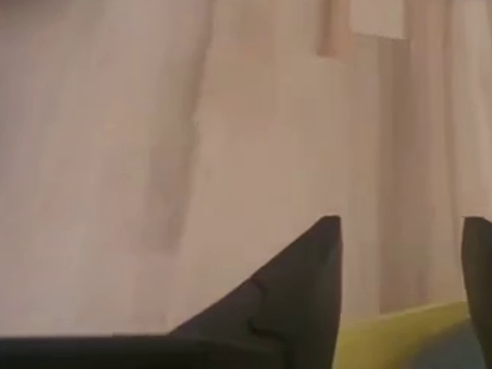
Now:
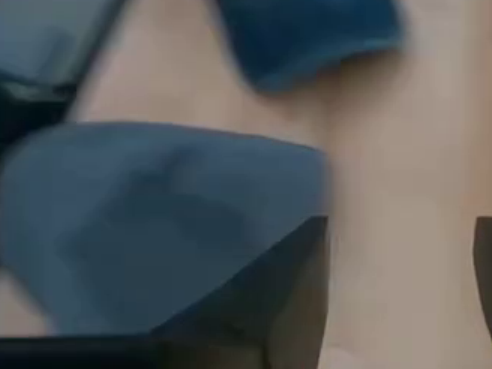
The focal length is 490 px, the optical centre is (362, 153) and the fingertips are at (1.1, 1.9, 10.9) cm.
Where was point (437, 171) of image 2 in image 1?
[104, 84]
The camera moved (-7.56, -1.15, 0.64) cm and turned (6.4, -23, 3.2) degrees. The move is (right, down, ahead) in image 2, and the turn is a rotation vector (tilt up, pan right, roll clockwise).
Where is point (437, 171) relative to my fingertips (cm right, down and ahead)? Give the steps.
Same point in image 1: (104, 84)
Lens distortion: small
Without the rotation = (104, 84) rotated by (-6.4, 23, -3.2) degrees = (321, 152)
Shift in x = 321 − 437 = -116 px
Pixels from centre = 321 − 362 = -41 px
Depth = (focal length × move right − pixels from centre × move ahead) / shift = (490 × (-7.56) − (-41) × 0.64) / (-116) = (-3704.4 − (-26.24)) / (-116) = -3678.16 / (-116) = 31.7 cm
Right of the camera = (x − centre x) × depth / focal length = (437 − 362) × 31.7 / 490 = 4.9 cm
Down from the camera = (y − centre y) × depth / focal length = (171 − 153) × 31.7 / 490 = 1.2 cm
Offset = (right, down, depth) − fingertips = (4.9, 1.2, 31.7) − (1.1, 1.9, 10.9) = (3.8, -0.7, 20.8) cm
If I closed now, would that point be between the fingertips? no
